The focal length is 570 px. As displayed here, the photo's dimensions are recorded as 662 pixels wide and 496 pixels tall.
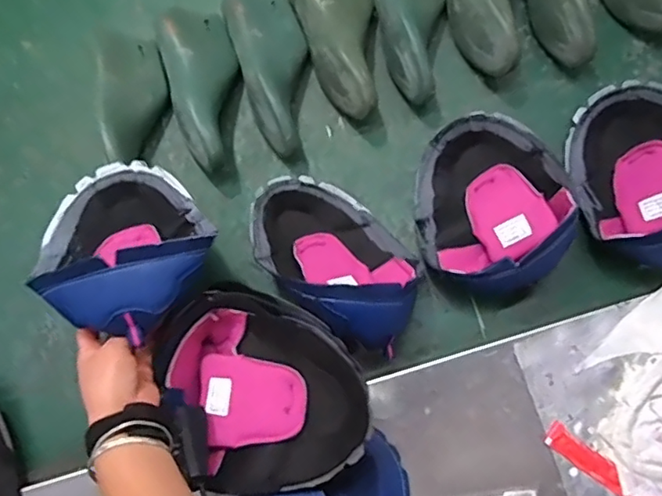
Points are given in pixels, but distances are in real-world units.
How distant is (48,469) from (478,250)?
0.527 metres

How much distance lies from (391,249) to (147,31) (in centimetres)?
41.5

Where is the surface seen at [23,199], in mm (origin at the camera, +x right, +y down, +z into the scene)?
(-373, -58, 696)

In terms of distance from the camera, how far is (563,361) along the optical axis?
62.0 cm

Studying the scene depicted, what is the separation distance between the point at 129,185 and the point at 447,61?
416mm

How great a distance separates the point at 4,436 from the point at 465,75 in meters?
0.671

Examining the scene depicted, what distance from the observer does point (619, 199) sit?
66.9 cm

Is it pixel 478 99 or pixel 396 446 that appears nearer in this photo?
pixel 396 446

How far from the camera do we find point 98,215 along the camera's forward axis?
0.618m

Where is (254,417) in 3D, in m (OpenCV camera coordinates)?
(-0.072, 0.160, 0.540)

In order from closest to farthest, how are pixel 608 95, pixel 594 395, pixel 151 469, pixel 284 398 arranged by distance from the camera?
pixel 151 469
pixel 284 398
pixel 594 395
pixel 608 95

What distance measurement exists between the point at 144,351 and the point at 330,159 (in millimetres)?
314

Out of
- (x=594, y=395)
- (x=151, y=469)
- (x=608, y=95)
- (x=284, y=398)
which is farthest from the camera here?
(x=608, y=95)

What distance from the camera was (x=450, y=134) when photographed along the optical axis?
2.197ft

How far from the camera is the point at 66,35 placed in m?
0.741

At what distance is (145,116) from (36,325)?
27.0 cm

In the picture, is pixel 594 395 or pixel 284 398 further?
pixel 594 395

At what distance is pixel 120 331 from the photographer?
52.5cm

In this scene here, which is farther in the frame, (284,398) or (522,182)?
(522,182)

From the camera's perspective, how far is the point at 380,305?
0.569 m

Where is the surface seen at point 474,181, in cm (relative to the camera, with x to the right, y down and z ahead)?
(16.6, -7.6, 66.4)

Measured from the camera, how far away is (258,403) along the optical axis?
542 millimetres

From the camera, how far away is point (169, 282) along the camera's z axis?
526 mm
